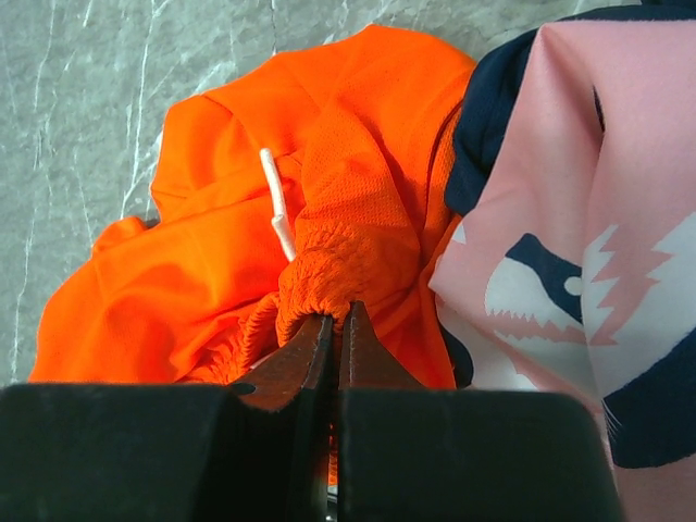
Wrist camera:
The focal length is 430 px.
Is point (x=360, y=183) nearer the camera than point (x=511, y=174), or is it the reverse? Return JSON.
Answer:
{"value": "point (x=511, y=174)"}
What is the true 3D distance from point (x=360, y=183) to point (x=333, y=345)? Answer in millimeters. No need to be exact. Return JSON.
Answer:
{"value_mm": 91}
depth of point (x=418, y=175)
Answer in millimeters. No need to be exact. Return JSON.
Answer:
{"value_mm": 185}
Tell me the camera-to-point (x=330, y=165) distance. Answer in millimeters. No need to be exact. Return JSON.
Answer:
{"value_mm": 192}
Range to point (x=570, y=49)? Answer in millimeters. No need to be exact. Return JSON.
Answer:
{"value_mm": 84}
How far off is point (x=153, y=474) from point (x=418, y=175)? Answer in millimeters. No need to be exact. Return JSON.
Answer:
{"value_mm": 169}
